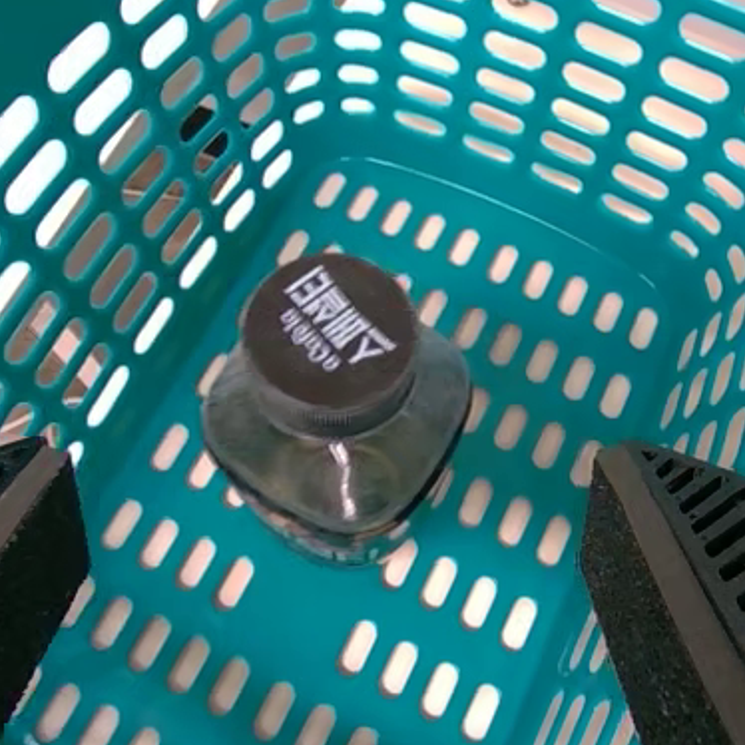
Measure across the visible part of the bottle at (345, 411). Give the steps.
Actual size ~ 6.3 cm
Endpoints: (231, 354), (445, 461)
Size in the image = sqrt((445 - 231)**2 + (461 - 354)**2) = 239 px
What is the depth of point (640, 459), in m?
0.111
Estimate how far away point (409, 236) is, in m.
0.369
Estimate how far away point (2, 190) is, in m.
0.220
